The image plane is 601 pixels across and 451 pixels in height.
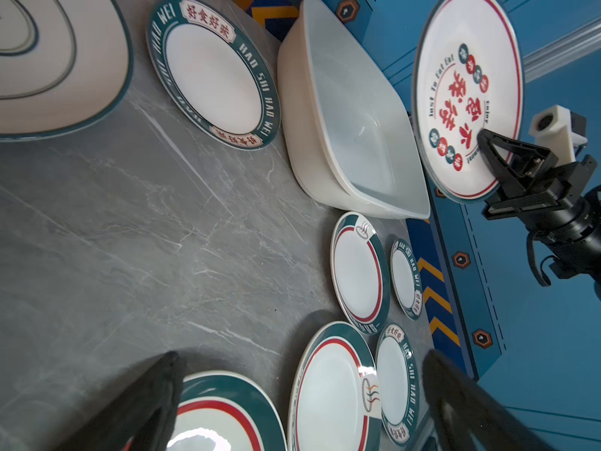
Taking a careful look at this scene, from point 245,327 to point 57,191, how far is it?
7.72 inches

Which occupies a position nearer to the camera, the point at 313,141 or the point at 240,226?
the point at 240,226

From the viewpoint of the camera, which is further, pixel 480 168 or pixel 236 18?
pixel 236 18

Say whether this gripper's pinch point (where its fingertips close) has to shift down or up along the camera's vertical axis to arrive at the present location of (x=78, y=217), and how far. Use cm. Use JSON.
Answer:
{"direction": "up", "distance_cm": 5.5}

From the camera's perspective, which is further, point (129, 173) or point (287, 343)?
point (287, 343)

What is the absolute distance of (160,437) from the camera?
3.15 inches

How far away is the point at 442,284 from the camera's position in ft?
2.440

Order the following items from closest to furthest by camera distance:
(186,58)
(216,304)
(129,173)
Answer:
(129,173), (216,304), (186,58)

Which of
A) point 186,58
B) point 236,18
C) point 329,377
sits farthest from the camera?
point 236,18

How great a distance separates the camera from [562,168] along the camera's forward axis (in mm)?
270

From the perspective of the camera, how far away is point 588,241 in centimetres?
28.2

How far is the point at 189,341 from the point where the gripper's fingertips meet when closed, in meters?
0.177

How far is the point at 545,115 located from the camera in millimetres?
320

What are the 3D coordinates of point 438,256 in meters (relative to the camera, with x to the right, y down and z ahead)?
(0.416, 0.086, 0.754)

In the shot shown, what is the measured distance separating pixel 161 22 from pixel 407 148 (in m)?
0.614

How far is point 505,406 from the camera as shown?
636 mm

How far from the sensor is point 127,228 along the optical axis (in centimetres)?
21.5

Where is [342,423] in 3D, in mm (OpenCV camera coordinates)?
(58, 260, 357)

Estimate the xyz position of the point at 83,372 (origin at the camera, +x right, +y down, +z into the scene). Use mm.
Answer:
(-149, 94, 177)

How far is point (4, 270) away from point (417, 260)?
84.4 cm

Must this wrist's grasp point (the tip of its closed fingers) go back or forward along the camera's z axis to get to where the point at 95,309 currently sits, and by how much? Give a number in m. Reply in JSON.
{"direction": "forward", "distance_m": 0.094}

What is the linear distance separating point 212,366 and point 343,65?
0.563 metres

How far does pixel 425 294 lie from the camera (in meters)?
0.773

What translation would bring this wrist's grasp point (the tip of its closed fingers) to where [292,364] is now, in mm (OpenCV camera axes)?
(-10, 111, 220)

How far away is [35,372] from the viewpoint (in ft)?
0.528

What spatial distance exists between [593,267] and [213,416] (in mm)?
439

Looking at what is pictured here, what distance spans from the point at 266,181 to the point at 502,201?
0.298m
